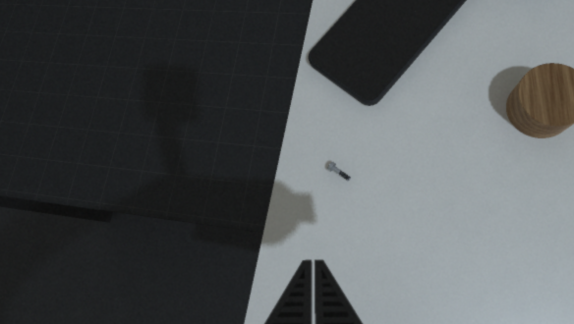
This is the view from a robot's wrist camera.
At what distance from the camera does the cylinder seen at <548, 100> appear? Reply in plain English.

From the lens, the cylinder seen at <548, 100> is about 0.249m away.

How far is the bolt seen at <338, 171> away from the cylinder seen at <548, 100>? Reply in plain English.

The bolt seen at <338, 171> and the cylinder seen at <548, 100> sit about 0.149m from each other.

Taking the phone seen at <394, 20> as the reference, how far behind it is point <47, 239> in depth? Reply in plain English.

The camera's distance to point <47, 239> is greater than its distance to the phone seen at <394, 20> by 0.760m.

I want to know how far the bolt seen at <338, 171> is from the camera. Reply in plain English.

The range from the camera to the bolt seen at <338, 171> is 0.291m.

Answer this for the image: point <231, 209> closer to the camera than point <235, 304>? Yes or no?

Yes.

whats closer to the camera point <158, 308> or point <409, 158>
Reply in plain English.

Comparing point <158, 308> with point <409, 158>, the nearer to the camera is point <409, 158>.

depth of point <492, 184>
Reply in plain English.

Point <492, 184> is at a depth of 0.270m.

